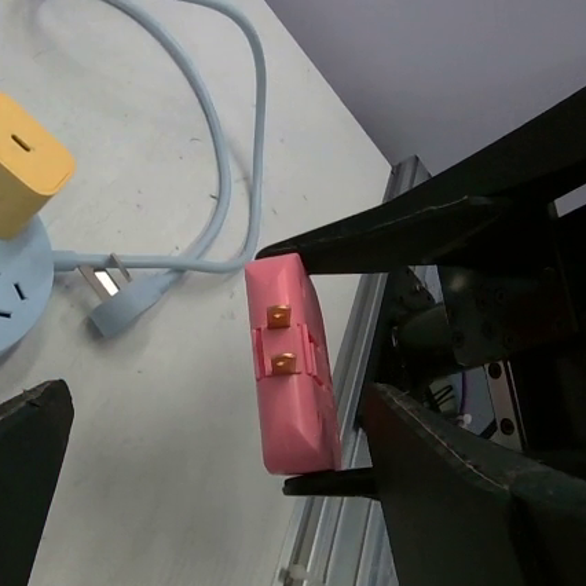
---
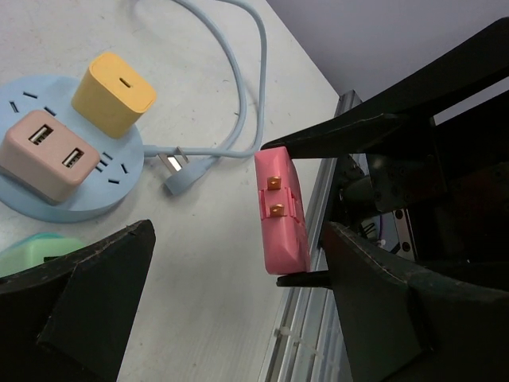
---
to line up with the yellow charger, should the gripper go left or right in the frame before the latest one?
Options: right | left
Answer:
left
